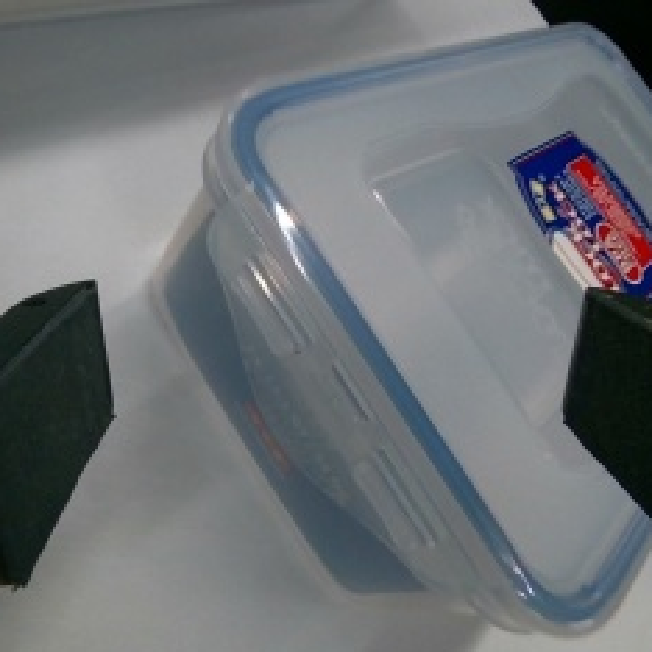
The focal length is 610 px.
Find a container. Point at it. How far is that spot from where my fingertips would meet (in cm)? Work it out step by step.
Where the fingertips would meet: pixel (352, 345), depth ≈ 11.2 cm
Container: pixel (447, 185), depth ≈ 14.1 cm
Forward = object depth - fingertip depth = 14.1 - 11.2 = 2.9 cm
Right of the fingertips ≈ 2.5 cm
Down from the fingertips ≈ -3.7 cm
Total distance = √(forward² + right² + down²) = √(2.9² + 2.5² + (-3.7)²) = 5.3 cm
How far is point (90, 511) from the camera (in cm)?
14.1
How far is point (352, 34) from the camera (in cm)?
26.6
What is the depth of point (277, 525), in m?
0.162
